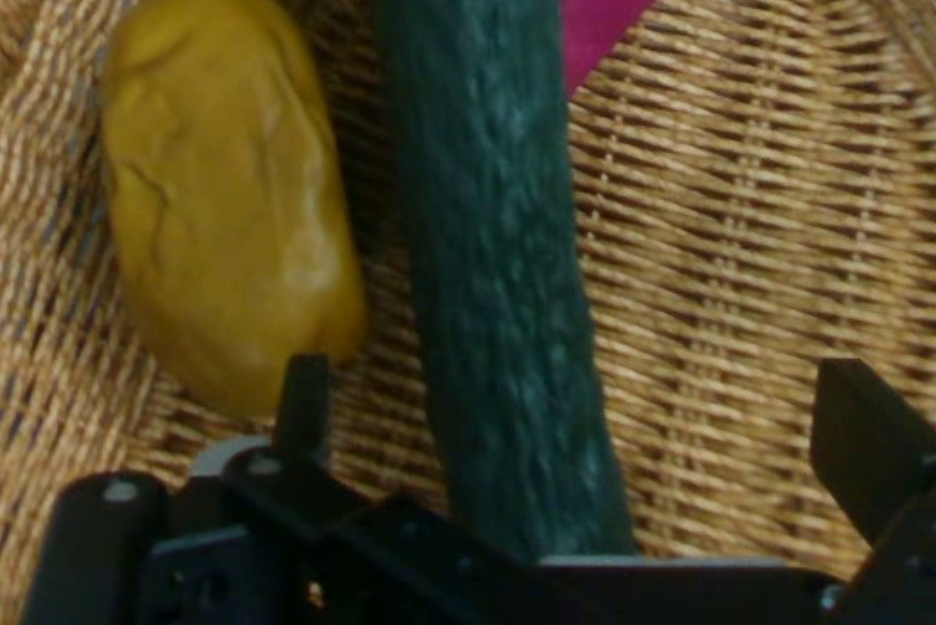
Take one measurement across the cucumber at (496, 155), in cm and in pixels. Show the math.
Actual size ≈ 3.2 cm
Edges: (398, 168), (568, 147)
Size in pixels = √((568 − 398)² + (168 − 147)²) = 171 px
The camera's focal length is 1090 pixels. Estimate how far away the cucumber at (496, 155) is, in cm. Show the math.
Depth = focal length × actual size / size in pixels = 1090 × 3.2 / 171 = 20.4 cm
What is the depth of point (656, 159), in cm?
25.9
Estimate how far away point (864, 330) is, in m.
0.24
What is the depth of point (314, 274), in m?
0.22
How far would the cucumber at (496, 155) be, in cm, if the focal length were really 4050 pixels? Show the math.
Depth = focal length × actual size / size in pixels = 4050 × 3.2 / 171 = 75.8 cm
